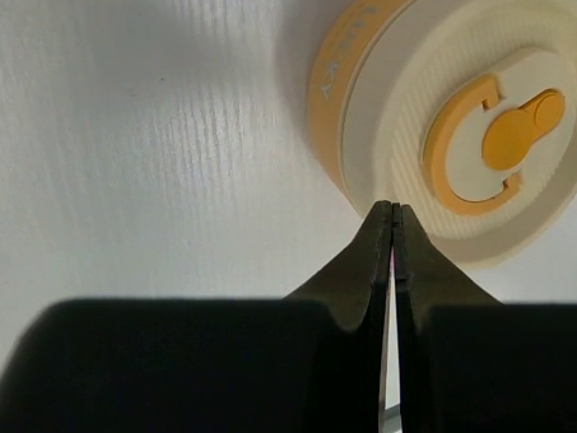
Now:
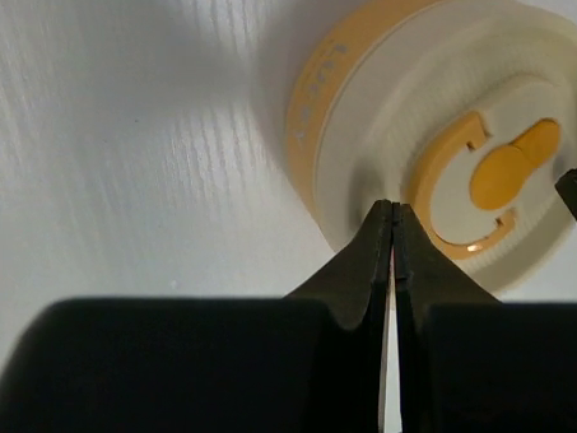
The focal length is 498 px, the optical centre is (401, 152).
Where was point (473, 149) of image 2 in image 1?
[487, 108]
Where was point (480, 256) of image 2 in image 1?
[490, 215]
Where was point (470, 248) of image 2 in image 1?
[480, 206]
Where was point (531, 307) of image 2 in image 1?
on the gripper
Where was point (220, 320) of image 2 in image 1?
on the gripper
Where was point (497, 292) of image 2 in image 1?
[498, 255]
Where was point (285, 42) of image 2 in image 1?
[309, 10]
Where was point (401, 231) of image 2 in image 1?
on the gripper
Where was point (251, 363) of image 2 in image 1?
on the gripper
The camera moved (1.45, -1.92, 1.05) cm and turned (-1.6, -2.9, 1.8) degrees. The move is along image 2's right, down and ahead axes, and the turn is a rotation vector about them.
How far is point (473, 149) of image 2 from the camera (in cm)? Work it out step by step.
Same point in image 1: (487, 108)
Lens distortion: small
Corrected for the turn = (487, 108) rotated by (1.6, 2.9, -1.8) degrees = (512, 90)
Disparity in y = 90 - 149 = -59 px
Pixels from centre = 90 - 152 = -62 px
Depth = (focal length × move down - pixels from centre × move ahead) / disparity = (498 × (-1.92) - (-62) × 1.05) / (-59) = (-956.16 - (-65.1)) / (-59) = -891.06 / (-59) = 15.1 cm
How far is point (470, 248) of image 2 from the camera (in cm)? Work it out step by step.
Same point in image 1: (480, 206)
Lens distortion: small
Corrected for the turn = (480, 206) rotated by (1.6, 2.9, -1.8) degrees = (507, 189)
Disparity in y = 189 - 248 = -59 px
Pixels from centre = 189 - 152 = 37 px
Depth = (focal length × move down - pixels from centre × move ahead) / disparity = (498 × (-1.92) - 37 × 1.05) / (-59) = (-956.16 - 38.85) / (-59) = -995.01 / (-59) = 16.9 cm
